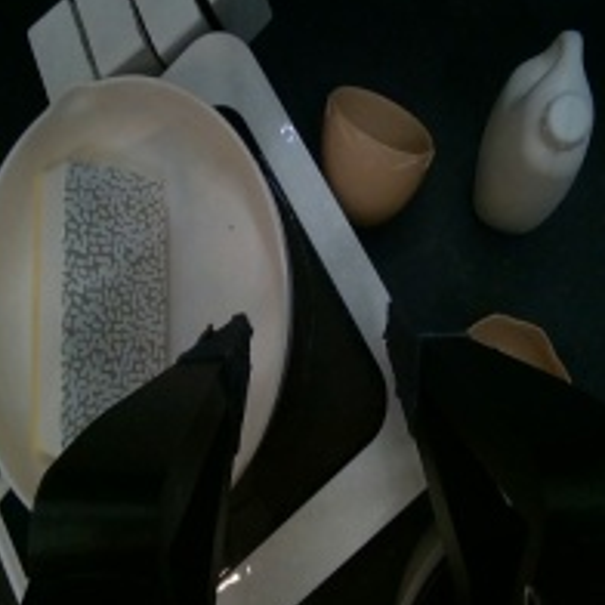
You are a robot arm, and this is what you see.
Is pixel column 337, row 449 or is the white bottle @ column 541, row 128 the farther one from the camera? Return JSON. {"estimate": "pixel column 337, row 449"}
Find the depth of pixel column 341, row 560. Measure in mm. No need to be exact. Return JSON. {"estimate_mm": 188}
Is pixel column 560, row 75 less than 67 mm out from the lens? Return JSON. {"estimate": false}
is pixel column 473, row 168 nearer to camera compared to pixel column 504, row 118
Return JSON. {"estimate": false}
